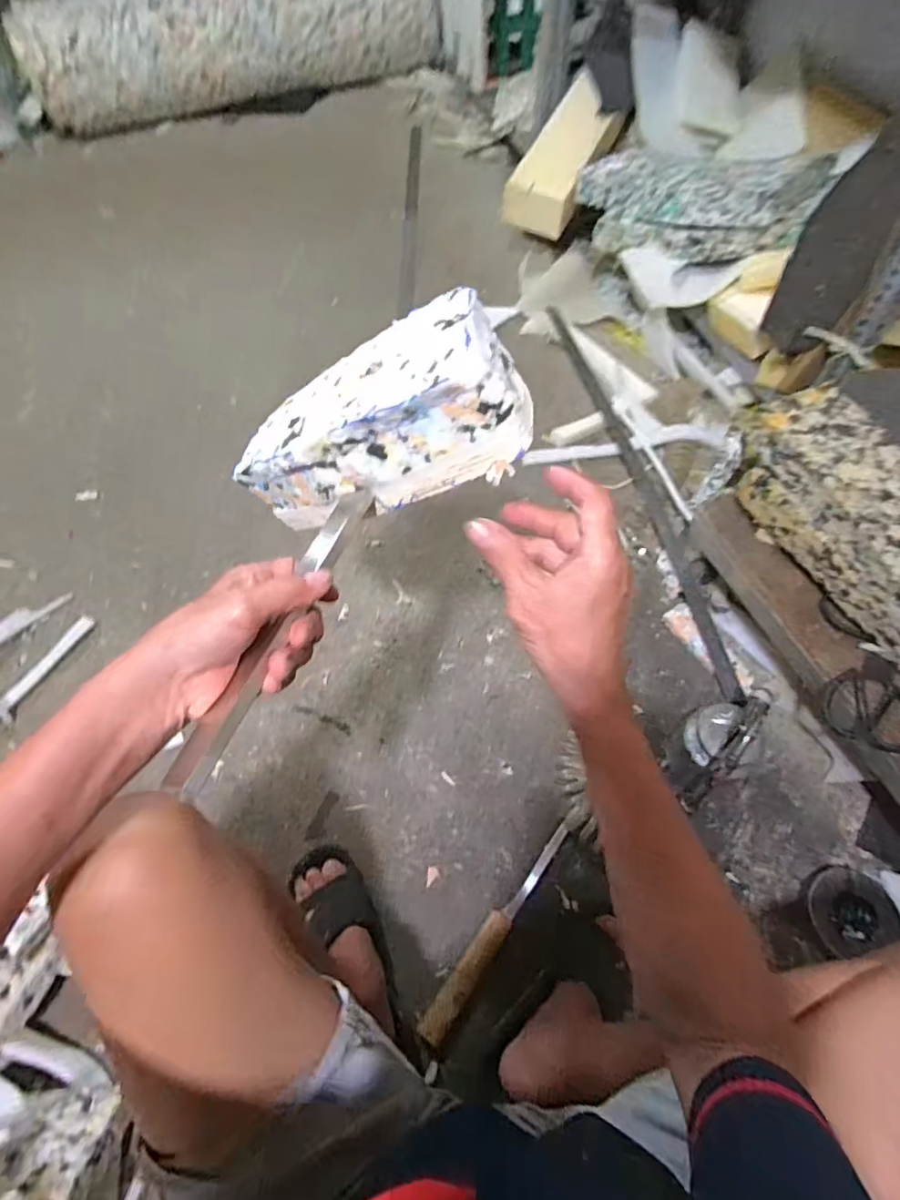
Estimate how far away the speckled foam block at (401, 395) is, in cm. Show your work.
Opposite edges: (235, 482), (500, 338)
Actual size across the line of sight ~ 21.9 cm
Apparent size = sqrt((500 - 235)**2 + (482 - 338)**2) = 302 px
Focal length ~ 580 px
Depth = focal length * actual size / apparent size = 580 * 21.9 / 302 = 42.1 cm
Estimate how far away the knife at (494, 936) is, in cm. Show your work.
Opposite edges: (561, 822), (425, 1047)
Actual size across the line of sight ~ 33.8 cm
Apparent size = sqrt((561 - 425)**2 + (1047 - 822)**2) = 263 px
Depth = focal length * actual size / apparent size = 580 * 33.8 / 263 = 74.5 cm
